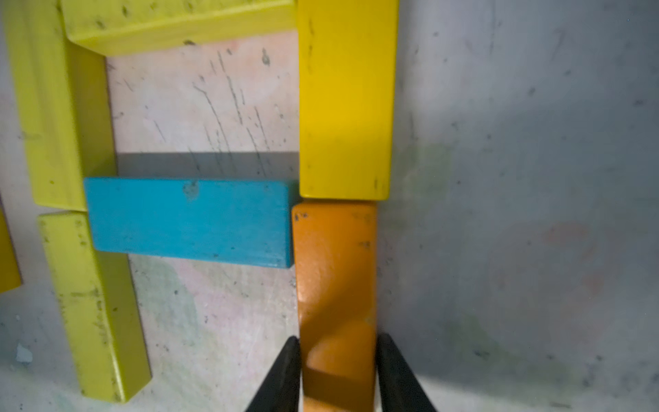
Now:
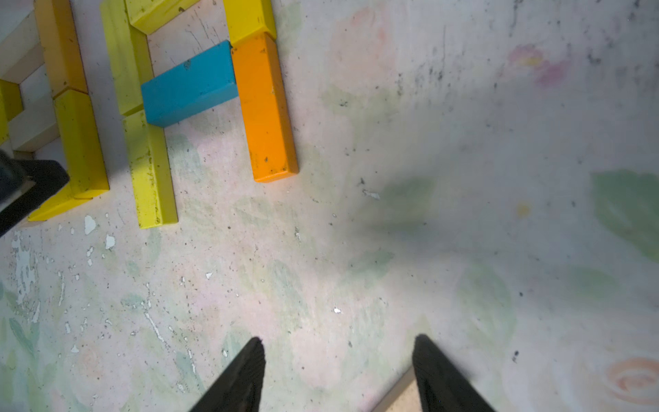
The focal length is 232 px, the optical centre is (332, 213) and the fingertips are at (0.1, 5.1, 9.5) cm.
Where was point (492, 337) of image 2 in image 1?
out of view
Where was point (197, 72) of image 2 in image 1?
[211, 209]
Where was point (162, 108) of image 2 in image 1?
[129, 243]
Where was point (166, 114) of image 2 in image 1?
[138, 252]
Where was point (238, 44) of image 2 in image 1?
[314, 204]
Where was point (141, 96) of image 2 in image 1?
[84, 197]
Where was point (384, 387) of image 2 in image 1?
out of view
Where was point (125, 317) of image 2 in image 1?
out of view
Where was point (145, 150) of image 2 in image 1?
[87, 285]
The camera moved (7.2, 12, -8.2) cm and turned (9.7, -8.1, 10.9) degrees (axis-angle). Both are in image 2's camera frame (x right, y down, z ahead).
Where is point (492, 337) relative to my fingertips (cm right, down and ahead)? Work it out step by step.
Same point in image 1: out of view, so can't triangulate
Depth by eye ≈ 13.3 cm
Right of the camera ≈ 9.2 cm
Down from the camera ≈ 6.6 cm
From the fingertips = (right, down, depth) - fingertips = (9.2, 6.6, 13.3) - (0.1, 5.1, 9.5) = (9.1, 1.5, 3.8) cm
Between the fingers? no
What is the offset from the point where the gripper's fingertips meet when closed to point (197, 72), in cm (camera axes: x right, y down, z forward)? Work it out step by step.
Same point in image 1: (211, 209)
Lens distortion: small
With the camera's turn undone = (211, 209) rotated by (-9.7, 8.1, -10.9) degrees = (253, 267)
Disparity in y = 267 - 72 = 195 px
Pixels from centre = 267 - 213 = 54 px
Depth = (focal length × move down - pixels from centre × move ahead) / disparity = (232 × 12 - 54 × (-8.2)) / 195 = (2784 - (-442.8)) / 195 = 3226.8 / 195 = 16.5 cm
Right of the camera ≈ -9.6 cm
Down from the camera ≈ -9.4 cm
From the fingertips = (right, down, depth) - fingertips = (-9.6, -9.4, 16.5) - (0.1, 5.1, 9.5) = (-9.7, -14.5, 7.0) cm
Between the fingers? no
